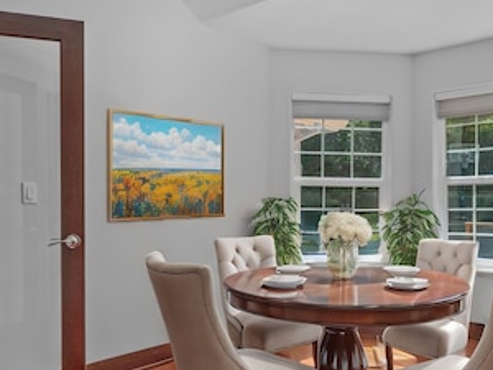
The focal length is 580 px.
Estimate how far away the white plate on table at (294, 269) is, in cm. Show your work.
Endpoints: (276, 270), (309, 268)
Real size ~ 17.8 cm
Apparent size = sqrt((309 - 276)**2 + (270 - 268)**2) = 33 px
Distance = focal length * real size / apparent size = 580 * 17.8 / 33 = 312.8 cm
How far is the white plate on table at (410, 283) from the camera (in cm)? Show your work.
Endpoints: (385, 284), (429, 284)
Real size ~ 19.5 cm
Apparent size = 429 - 385 = 44 px
Distance = focal length * real size / apparent size = 580 * 19.5 / 44 = 257.0 cm
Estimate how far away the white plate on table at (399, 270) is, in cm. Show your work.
Endpoints: (383, 269), (420, 269)
Real size ~ 19.6 cm
Apparent size = 420 - 383 = 37 px
Distance = focal length * real size / apparent size = 580 * 19.6 / 37 = 307.2 cm
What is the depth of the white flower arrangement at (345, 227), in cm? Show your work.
Endpoints: (318, 227), (373, 230)
Real size ~ 27.2 cm
Apparent size = sqrt((373 - 318)**2 + (230 - 227)**2) = 55 px
Distance = focal length * real size / apparent size = 580 * 27.2 / 55 = 286.8 cm
